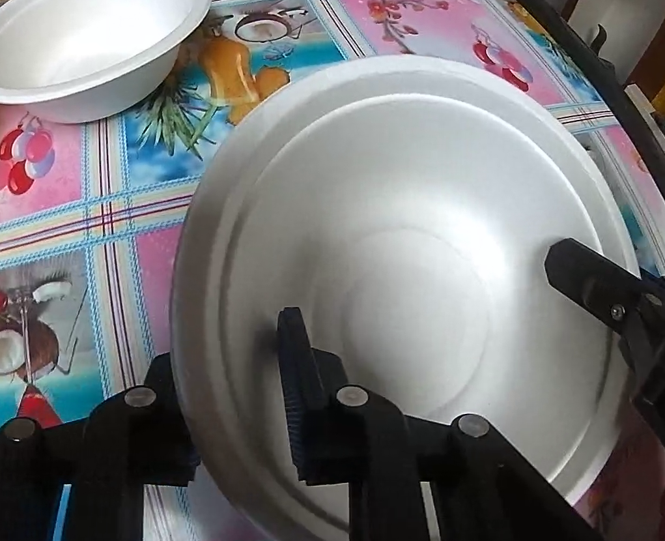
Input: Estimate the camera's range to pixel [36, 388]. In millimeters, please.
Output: Around 120 mm.
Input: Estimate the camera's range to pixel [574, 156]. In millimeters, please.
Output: Around 130 mm.
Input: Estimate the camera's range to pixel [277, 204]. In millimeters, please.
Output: Around 120 mm.
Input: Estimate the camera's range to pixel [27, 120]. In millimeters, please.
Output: Around 158 mm.
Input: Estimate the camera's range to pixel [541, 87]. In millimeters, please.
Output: Around 222 mm.
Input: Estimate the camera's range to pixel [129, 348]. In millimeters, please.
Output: Around 133 mm.
